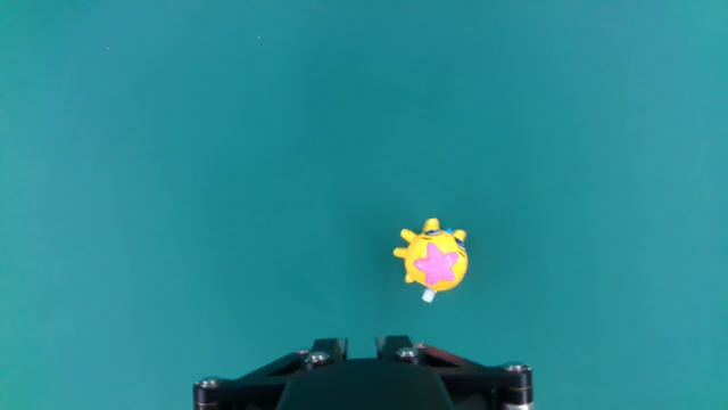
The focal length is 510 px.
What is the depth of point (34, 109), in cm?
44.6
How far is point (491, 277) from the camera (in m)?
0.43
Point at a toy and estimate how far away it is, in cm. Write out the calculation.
Position in the image: (433, 255)
Endpoints: (423, 228), (449, 288)
Span in the image = sqrt((449 - 423)**2 + (288 - 228)**2) = 65 px
Physical span ~ 5.5 cm
Depth = focal length * physical span / span in the image = 510 * 5.5 / 65 = 43.2 cm
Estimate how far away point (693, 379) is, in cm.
43.1
